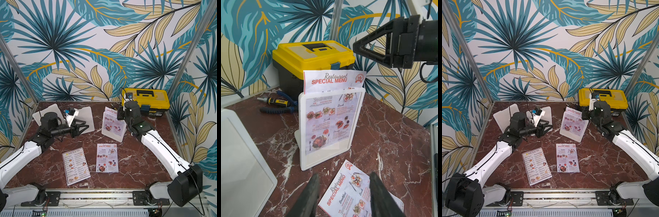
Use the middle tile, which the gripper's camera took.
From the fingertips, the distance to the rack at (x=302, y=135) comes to 0.202 meters.
